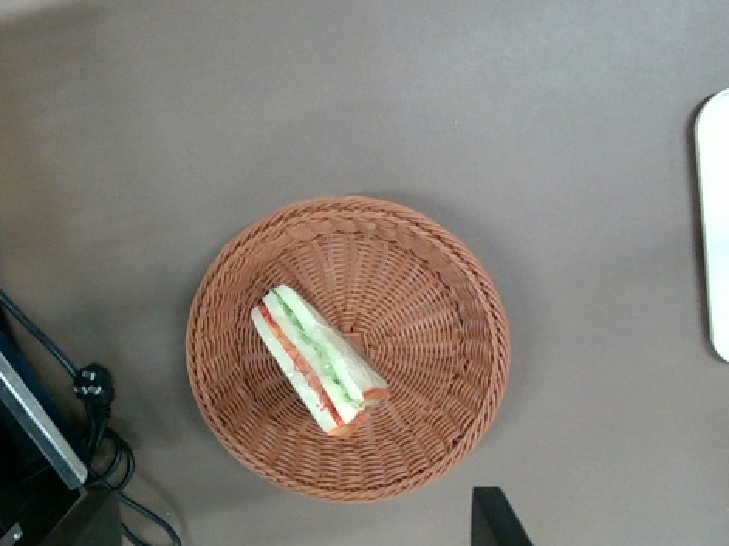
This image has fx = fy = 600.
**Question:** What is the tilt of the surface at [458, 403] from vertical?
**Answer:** about 41°

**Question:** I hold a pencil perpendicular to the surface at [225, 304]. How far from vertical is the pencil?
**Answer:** about 56°

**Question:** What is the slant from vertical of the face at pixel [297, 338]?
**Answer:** about 44°

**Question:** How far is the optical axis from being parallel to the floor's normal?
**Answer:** about 12°

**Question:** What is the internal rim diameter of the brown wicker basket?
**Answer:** about 11 inches

